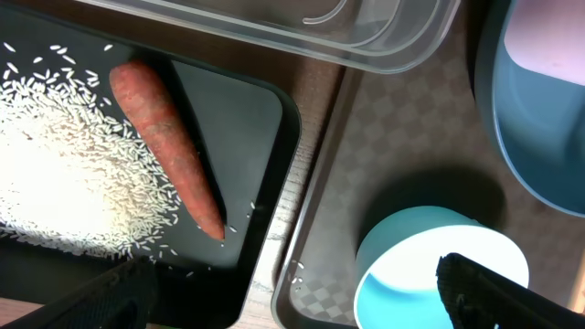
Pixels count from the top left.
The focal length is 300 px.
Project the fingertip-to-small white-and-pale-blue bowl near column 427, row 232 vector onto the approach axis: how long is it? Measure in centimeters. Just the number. 7.4
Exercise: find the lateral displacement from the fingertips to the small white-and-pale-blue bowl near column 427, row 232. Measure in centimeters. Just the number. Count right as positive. 8.2
